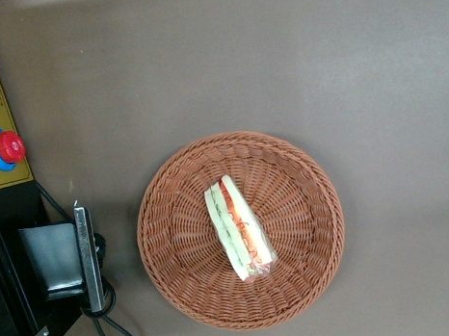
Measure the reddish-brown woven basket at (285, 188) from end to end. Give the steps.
Physical size ≈ 29.0 cm
Endpoints: (138, 230), (343, 230)
Apparent size = 343 - 138 = 205 px
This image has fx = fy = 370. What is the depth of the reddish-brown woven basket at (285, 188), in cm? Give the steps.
Distance = focal length · physical size / apparent size = 370 · 29.0 / 205 = 52.3 cm
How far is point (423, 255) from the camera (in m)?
0.590
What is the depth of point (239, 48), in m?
0.516
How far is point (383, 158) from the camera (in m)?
0.552
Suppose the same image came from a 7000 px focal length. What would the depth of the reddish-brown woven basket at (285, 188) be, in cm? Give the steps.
Distance = focal length · physical size / apparent size = 7000 · 29.0 / 205 = 990.2 cm
